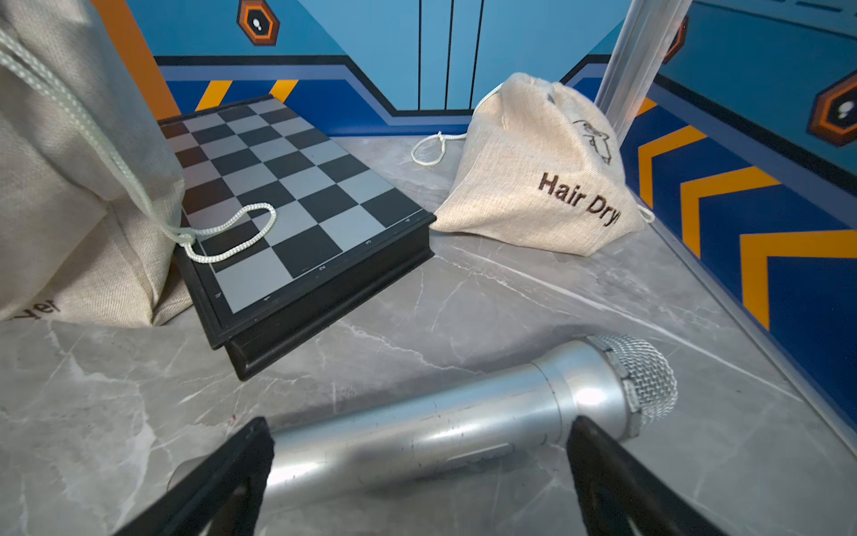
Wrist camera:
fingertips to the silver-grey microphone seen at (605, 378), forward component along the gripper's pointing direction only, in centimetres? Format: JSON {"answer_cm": 4.1}
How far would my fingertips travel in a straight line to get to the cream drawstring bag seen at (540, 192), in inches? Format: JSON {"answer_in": 6.9}
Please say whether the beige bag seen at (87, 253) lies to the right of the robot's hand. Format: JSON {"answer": false}
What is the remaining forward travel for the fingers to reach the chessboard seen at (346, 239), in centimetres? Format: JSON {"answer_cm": 13.2}
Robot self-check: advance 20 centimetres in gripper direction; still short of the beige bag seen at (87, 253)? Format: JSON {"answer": false}
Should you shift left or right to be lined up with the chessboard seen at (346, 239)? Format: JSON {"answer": "left"}
